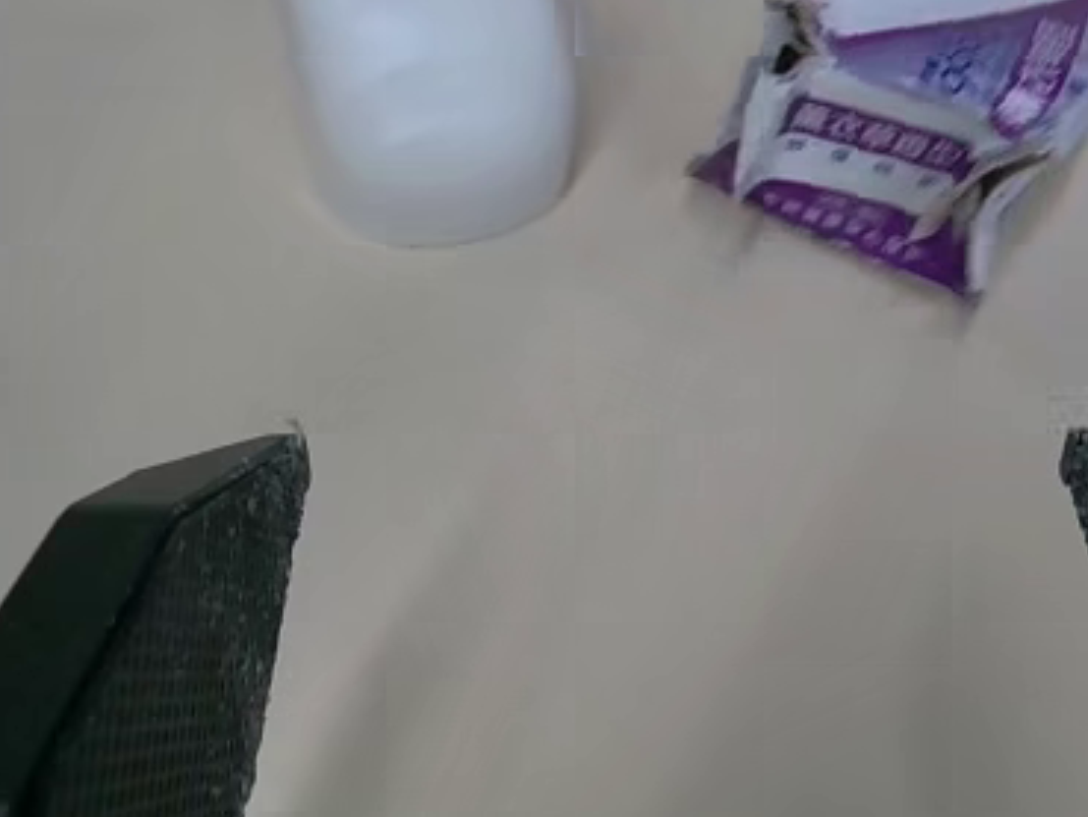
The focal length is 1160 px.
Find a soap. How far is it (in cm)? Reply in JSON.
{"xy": [423, 48], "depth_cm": 15.3}
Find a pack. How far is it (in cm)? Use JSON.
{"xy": [959, 7], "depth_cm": 14.3}
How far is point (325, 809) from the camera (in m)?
0.119
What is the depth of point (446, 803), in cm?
12.1
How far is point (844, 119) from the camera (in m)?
0.150
